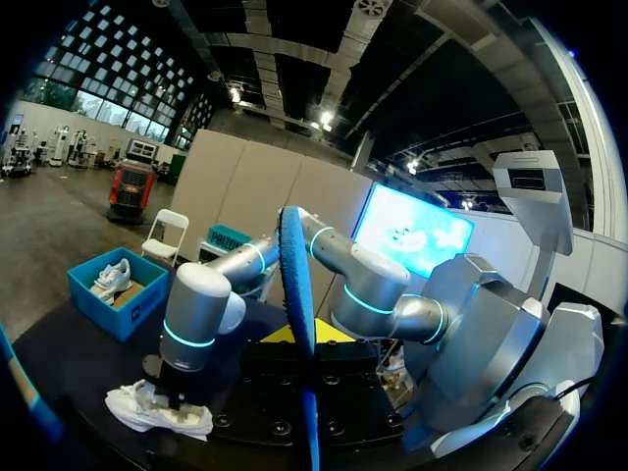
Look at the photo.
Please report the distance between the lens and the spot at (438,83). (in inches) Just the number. 102.7
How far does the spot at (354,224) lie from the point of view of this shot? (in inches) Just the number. 88.9
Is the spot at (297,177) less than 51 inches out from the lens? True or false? False
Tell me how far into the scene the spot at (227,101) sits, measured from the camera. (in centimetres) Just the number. 625.6
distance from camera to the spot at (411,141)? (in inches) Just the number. 207.3
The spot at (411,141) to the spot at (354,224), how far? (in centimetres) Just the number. 485.7
